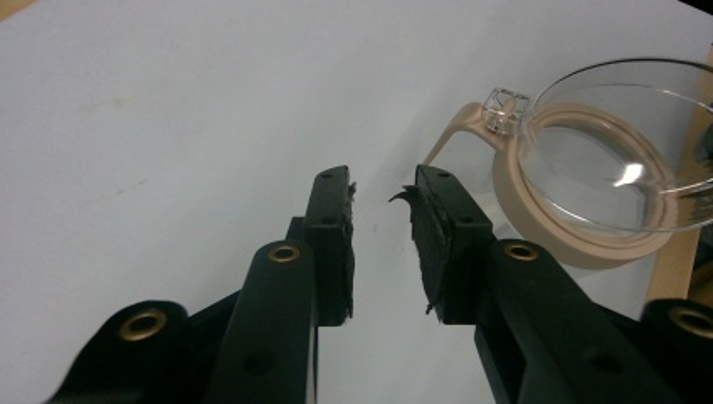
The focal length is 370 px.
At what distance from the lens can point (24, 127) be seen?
0.796ft

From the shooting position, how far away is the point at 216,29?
0.979 feet

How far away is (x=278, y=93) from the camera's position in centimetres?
27.8

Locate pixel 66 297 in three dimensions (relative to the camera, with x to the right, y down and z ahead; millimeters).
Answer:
(-162, 53, 202)

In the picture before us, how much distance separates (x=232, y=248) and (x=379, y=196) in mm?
101

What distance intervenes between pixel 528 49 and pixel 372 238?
239 mm

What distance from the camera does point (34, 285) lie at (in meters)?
0.203

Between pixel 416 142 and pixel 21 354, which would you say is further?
pixel 416 142

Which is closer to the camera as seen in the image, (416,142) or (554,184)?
(554,184)

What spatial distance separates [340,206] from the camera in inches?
3.56

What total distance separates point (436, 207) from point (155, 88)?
0.258 metres

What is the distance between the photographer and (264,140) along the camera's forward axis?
0.259 metres

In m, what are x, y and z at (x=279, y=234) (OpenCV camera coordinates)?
(-0.049, 0.020, 0.231)

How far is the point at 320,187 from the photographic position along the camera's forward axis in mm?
101

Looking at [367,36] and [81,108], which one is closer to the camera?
[81,108]

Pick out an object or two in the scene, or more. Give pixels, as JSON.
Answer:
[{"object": "beige ring", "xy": [538, 219]}]

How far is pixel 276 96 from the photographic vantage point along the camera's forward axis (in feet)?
0.907

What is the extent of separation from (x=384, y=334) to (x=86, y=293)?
17.0cm
